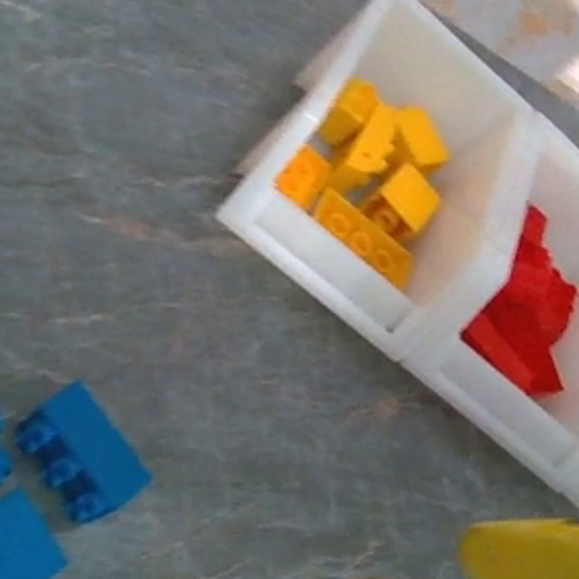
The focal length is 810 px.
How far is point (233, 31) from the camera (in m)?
0.492
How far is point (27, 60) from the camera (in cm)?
40.0
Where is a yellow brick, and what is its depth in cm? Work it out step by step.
Pixel: (341, 217)
Endpoints: (320, 200), (408, 275)
Size in pixels = √((408 − 320)² + (275 − 200)²) = 116 px
Real size ≈ 6.4 cm
Distance = focal length × real size / size in pixels = 810 × 6.4 / 116 = 44.7 cm
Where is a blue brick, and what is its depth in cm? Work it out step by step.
Pixel: (93, 466)
Endpoints: (43, 404), (121, 508)
Size in pixels = √((121 − 43)² + (508 − 404)²) = 130 px
Real size ≈ 4.8 cm
Distance = focal length × real size / size in pixels = 810 × 4.8 / 130 = 29.9 cm
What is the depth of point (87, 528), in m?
0.318
